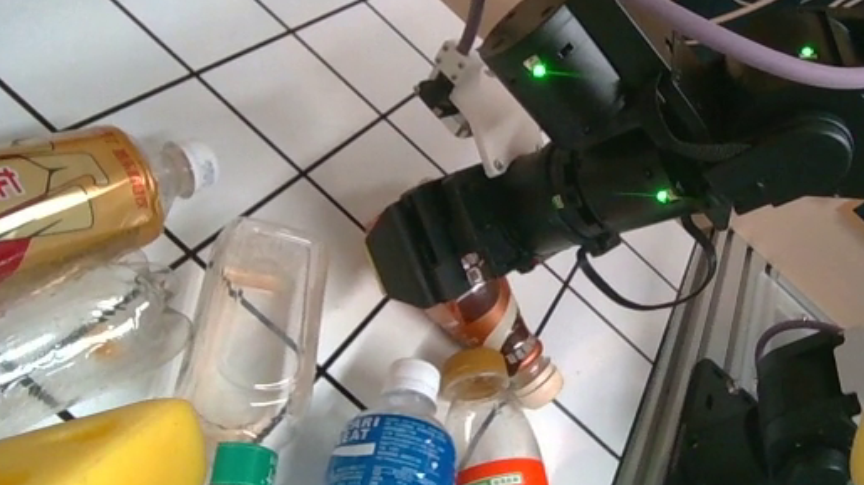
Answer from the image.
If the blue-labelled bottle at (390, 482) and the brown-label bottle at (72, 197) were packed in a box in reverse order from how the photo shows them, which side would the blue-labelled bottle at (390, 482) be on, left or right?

Left.

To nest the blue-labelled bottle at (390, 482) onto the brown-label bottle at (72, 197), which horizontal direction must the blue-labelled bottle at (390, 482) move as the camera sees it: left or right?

Left.

